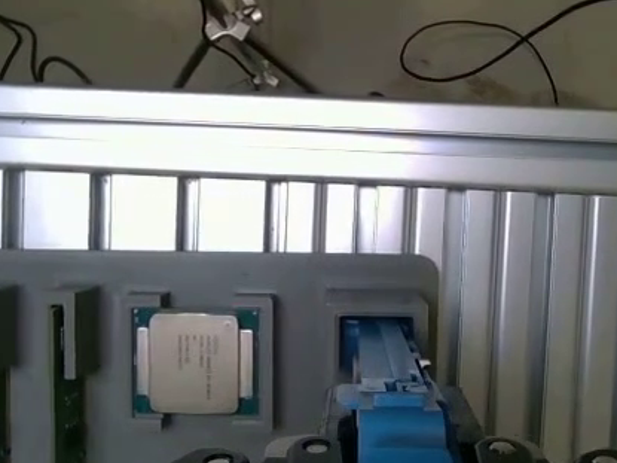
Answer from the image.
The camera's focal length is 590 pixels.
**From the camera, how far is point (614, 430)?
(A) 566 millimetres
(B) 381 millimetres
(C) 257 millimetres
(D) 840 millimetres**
C

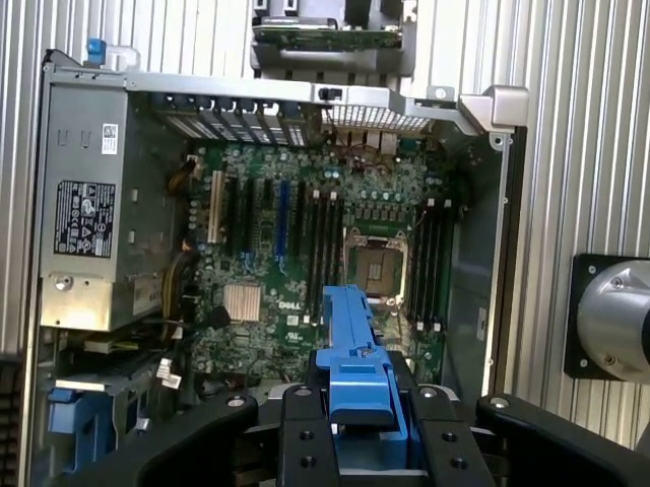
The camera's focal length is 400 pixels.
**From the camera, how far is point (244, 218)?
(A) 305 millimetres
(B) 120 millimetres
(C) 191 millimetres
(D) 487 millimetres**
D

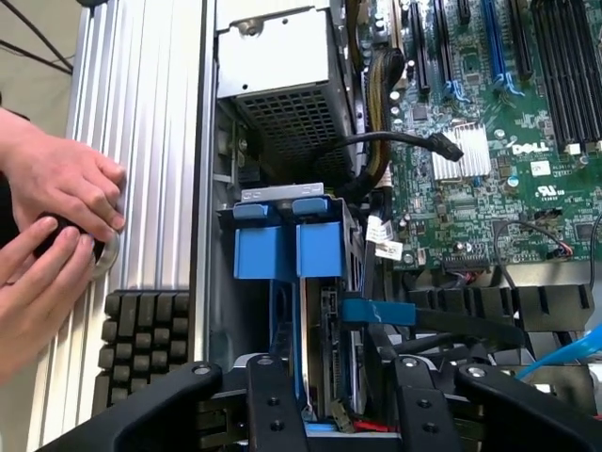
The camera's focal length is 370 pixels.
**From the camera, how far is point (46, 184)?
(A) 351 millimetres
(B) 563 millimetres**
A

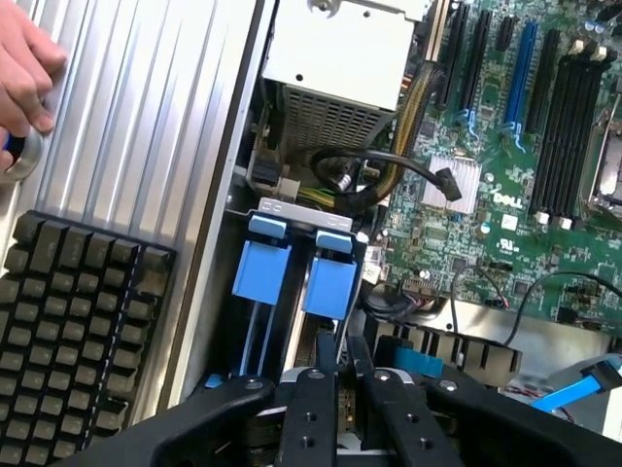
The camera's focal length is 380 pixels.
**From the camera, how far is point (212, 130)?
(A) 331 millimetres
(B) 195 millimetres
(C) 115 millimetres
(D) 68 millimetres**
A

